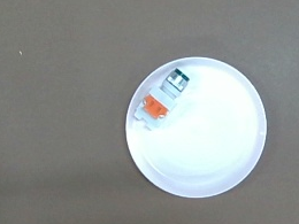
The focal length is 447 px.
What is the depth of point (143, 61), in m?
0.60
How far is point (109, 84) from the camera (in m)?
0.60
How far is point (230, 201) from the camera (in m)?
0.61
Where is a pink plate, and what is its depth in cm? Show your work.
Position in the image: (218, 152)
Edges: (126, 127), (267, 127)
Apparent size = 267 - 126 = 141 px
Real size ~ 18.7 cm
Distance = focal length * real size / apparent size = 447 * 18.7 / 141 = 59.3 cm
